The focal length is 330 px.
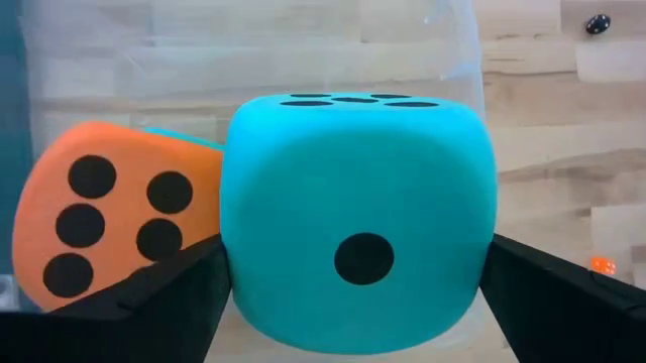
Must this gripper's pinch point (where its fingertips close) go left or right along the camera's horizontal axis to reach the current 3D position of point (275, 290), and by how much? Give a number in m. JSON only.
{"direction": "left", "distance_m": 0.025}

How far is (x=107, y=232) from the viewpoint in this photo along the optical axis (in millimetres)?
122

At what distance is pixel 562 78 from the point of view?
1.107 ft

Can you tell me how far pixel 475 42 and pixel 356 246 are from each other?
0.316 metres

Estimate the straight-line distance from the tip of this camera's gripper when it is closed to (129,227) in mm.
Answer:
86

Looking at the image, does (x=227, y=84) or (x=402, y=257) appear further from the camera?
(x=227, y=84)

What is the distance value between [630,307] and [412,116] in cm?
5.9

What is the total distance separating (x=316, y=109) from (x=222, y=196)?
37mm

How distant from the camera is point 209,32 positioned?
0.952 feet

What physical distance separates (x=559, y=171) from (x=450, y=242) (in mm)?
319

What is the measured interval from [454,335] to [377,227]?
0.282m

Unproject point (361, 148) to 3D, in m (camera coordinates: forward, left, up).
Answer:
(0.086, -0.010, 0.009)

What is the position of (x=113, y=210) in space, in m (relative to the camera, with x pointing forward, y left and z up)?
(0.123, 0.080, -0.010)

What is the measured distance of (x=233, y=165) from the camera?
93 mm

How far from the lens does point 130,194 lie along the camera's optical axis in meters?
0.124

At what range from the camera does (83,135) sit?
0.123m

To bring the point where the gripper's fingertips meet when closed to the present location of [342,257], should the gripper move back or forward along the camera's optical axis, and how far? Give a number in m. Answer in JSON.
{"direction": "back", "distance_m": 0.017}

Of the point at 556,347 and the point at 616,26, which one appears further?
the point at 616,26

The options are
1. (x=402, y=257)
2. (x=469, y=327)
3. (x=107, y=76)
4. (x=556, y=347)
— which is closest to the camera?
(x=556, y=347)

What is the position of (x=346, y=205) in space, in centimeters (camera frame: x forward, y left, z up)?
(9.0, -0.6, -0.6)

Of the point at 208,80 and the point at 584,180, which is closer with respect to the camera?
the point at 208,80

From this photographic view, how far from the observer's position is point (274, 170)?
89mm

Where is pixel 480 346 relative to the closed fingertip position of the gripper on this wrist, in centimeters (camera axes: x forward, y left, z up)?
(20.8, -14.2, -14.0)

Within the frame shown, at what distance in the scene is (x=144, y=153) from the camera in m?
0.126

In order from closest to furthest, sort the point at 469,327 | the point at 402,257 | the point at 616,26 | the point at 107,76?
the point at 402,257, the point at 107,76, the point at 469,327, the point at 616,26

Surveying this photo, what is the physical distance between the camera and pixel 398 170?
88 mm
